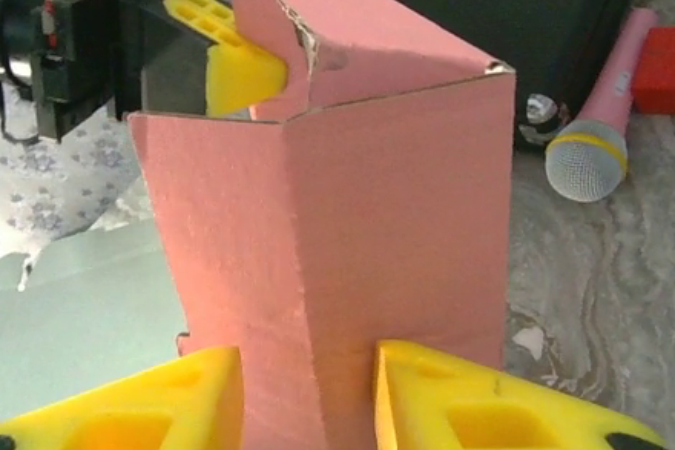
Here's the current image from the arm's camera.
Going by the photo, to move the paper box near column 333, row 225 to where the red block near column 663, row 79 is, would you go right or left?
Right
Starting from the paper box near column 333, row 225, which way in the image do you go to reach the red block near column 663, row 79: up or down?
Up
Do the jaws appear to the left of the pink microphone? Yes or no?
Yes
Up or down in the image: which way must the red block near column 663, row 79 move to reach the pink microphone?
Down
